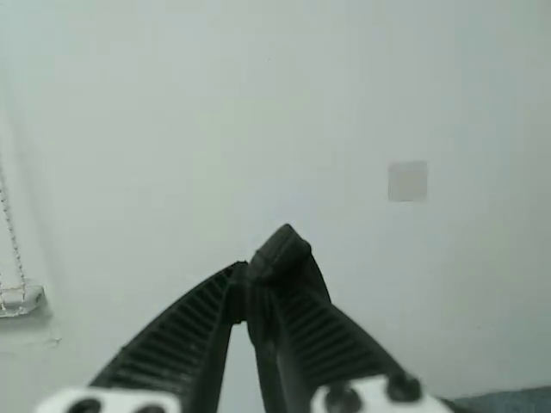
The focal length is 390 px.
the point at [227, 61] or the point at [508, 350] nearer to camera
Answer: The point at [227, 61]
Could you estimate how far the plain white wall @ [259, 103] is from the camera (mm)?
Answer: 532 mm
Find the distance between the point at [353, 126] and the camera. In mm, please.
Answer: 542 mm
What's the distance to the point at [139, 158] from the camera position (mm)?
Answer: 534 mm
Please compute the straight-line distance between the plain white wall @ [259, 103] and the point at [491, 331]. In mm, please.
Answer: 491 mm
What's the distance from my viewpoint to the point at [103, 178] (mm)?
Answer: 536 mm
